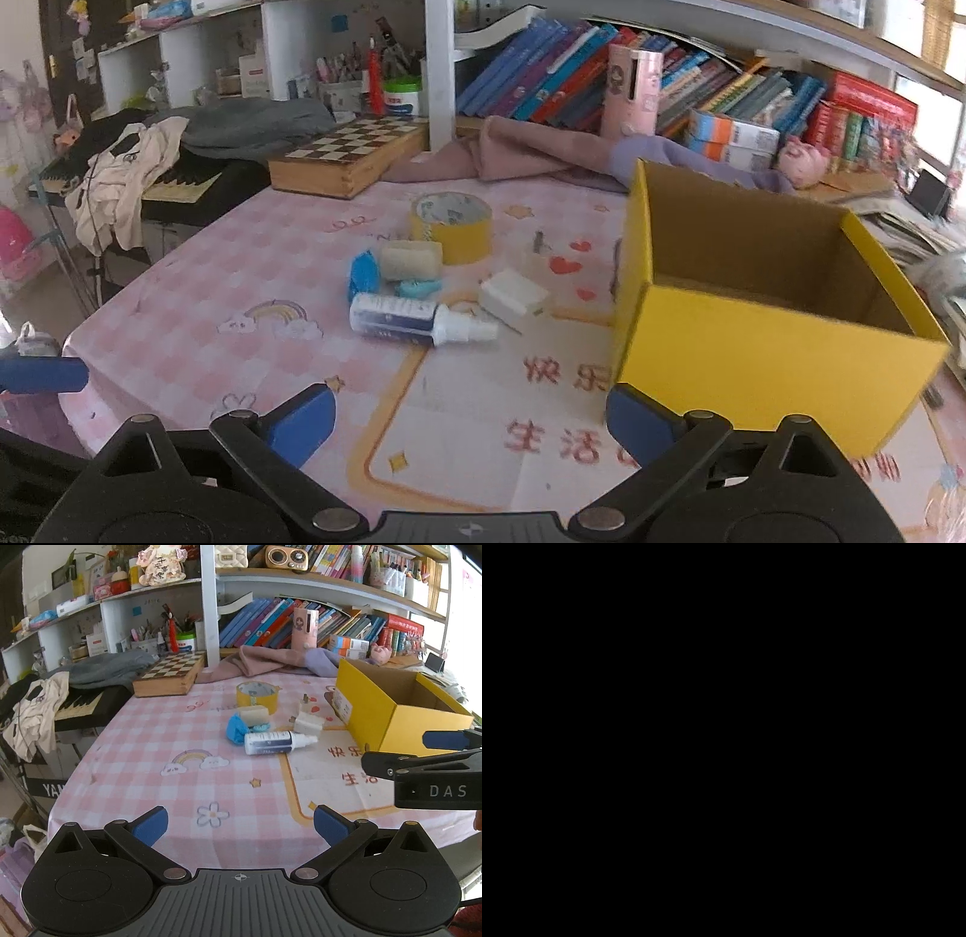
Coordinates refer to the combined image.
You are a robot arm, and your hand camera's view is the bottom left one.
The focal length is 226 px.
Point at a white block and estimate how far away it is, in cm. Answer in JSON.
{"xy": [309, 724], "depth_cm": 38.6}
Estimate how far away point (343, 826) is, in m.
0.098
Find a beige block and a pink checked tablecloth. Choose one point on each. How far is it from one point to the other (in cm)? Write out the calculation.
Beige block: pixel (255, 715), depth ≈ 40.0 cm
Pink checked tablecloth: pixel (187, 786), depth ≈ 31.1 cm
Difference across the image ≈ 15.3 cm
Depth difference = 40.0 − 31.1 = 8.9 cm
Total distance = √(difference across the image² + depth difference²) = √(15.3² + 8.9²) = 17.7 cm
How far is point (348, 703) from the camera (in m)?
0.407
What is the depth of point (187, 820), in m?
0.267
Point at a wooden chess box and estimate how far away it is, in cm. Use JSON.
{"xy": [169, 675], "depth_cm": 52.7}
